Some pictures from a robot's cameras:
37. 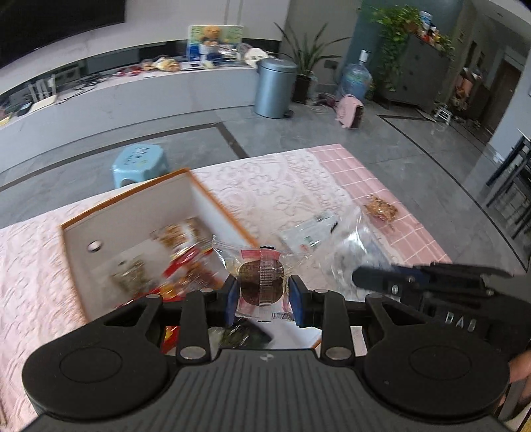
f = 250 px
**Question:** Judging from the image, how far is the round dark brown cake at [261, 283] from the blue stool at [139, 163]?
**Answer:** The distance is about 97.4 cm.

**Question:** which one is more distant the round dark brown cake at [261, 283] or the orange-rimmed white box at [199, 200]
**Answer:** The orange-rimmed white box, by depth.

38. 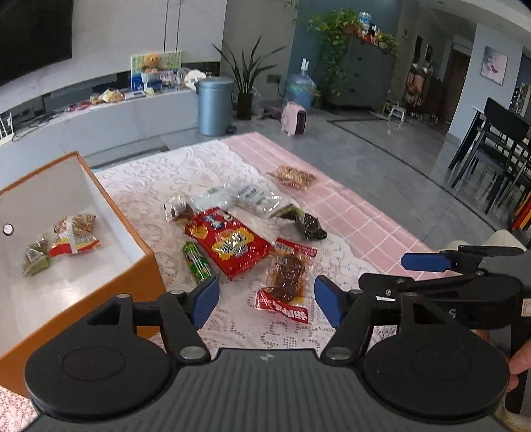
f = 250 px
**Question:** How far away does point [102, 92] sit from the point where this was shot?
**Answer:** The depth is 136.2 cm.

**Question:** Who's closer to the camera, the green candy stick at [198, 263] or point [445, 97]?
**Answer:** The green candy stick at [198, 263] is in front.

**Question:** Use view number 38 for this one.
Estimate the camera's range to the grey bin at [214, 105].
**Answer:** 154.4 cm or so.

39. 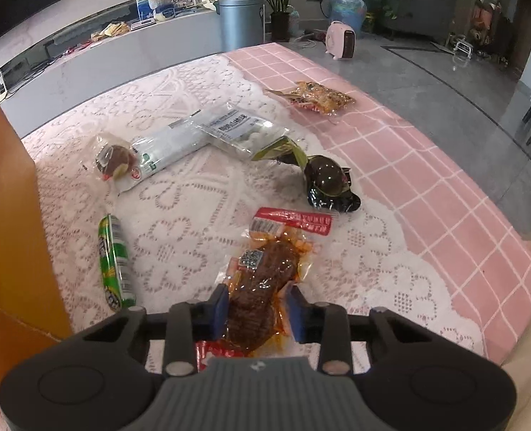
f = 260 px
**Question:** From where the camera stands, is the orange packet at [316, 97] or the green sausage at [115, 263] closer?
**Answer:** The green sausage is closer.

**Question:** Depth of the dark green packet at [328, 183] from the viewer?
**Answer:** Somewhere near 20.3 cm.

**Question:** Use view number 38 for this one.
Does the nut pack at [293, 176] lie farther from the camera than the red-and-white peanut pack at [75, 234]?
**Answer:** Yes.

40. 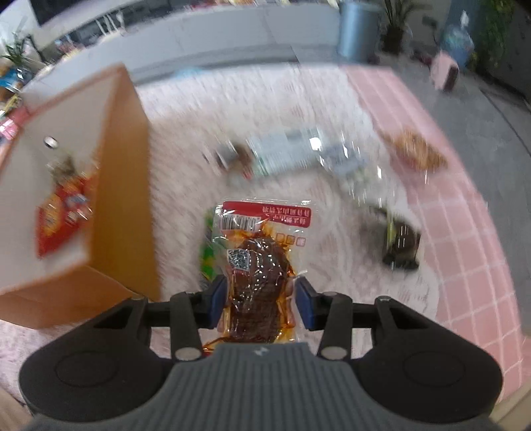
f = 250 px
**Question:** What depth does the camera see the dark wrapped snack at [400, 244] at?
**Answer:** Estimated at 20.7 cm.

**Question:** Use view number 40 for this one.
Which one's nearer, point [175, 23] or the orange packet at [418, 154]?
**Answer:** Going with the orange packet at [418, 154].

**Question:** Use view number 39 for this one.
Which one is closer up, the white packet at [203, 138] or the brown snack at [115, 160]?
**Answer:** The brown snack is in front.

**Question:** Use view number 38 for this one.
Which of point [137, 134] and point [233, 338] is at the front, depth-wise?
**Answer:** It looks like point [233, 338] is nearer.

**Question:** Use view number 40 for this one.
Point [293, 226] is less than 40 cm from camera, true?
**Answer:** Yes.

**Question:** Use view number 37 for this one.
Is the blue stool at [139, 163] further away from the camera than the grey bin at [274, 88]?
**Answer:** No.

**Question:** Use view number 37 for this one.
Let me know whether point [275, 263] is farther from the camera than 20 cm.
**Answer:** No.

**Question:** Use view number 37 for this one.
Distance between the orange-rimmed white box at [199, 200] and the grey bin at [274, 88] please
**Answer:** approx 143.0 cm

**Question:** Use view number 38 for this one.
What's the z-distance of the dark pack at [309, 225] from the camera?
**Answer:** Approximately 38.2 cm.

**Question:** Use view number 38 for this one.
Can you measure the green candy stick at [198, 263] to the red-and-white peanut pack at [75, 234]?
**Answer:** Approximately 18.9 cm.

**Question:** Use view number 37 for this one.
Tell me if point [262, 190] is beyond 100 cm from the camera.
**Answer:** No.

